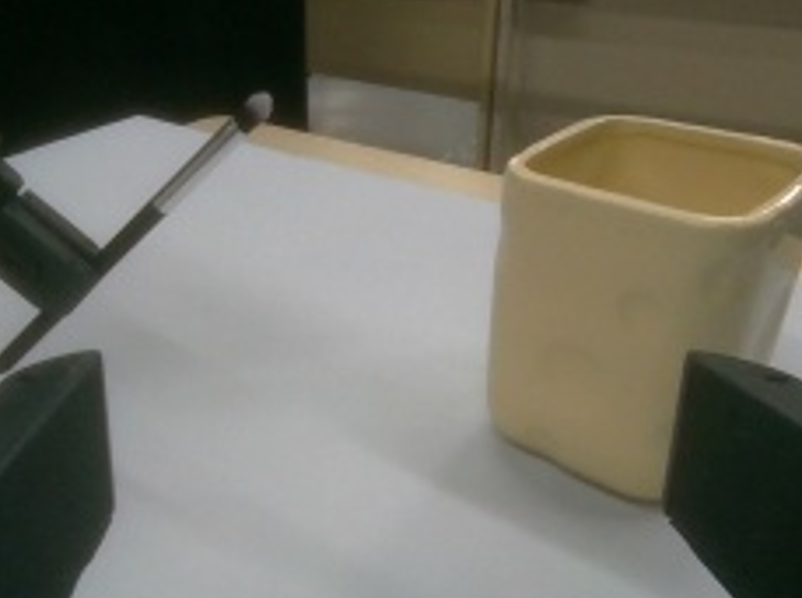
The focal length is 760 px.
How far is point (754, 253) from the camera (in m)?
0.212
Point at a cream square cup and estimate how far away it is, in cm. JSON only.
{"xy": [660, 211], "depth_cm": 21.5}
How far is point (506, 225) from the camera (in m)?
0.255
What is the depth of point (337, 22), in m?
1.881
